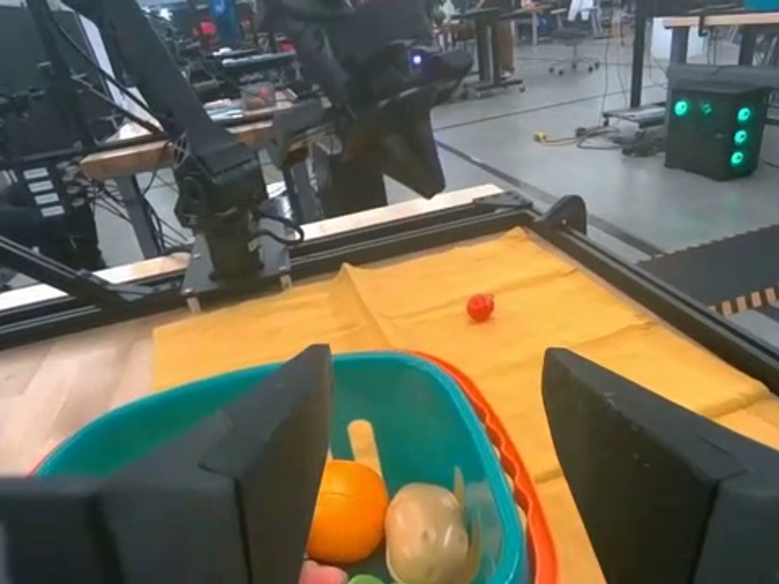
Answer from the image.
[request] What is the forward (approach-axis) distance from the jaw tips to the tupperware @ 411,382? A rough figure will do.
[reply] Roughly 6 inches.
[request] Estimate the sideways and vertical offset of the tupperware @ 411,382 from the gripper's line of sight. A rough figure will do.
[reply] Left 0 inches and down 4 inches.
